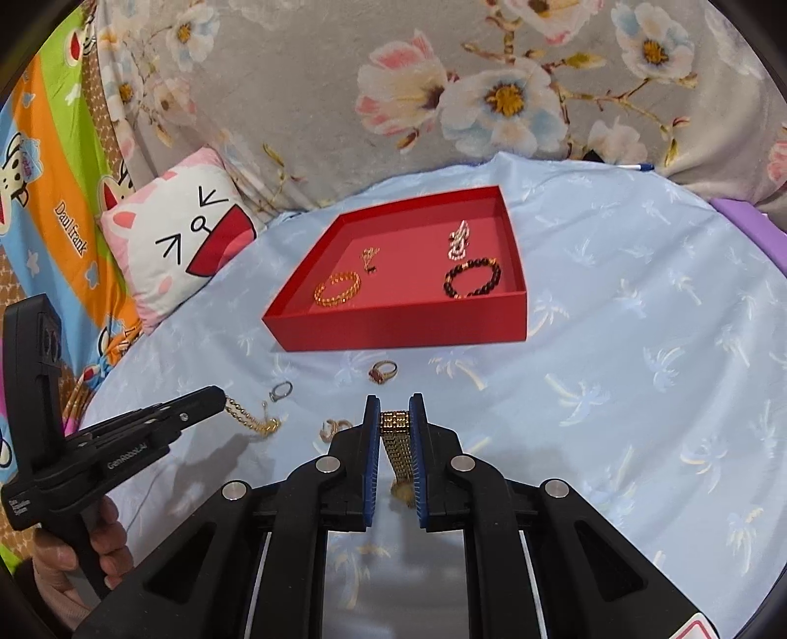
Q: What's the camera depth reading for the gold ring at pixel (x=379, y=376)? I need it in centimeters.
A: approximately 24.3 centimetres
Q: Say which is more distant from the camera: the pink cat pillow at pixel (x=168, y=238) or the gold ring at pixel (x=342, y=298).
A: the pink cat pillow
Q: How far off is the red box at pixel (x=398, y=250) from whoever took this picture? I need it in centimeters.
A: approximately 39.8 centimetres
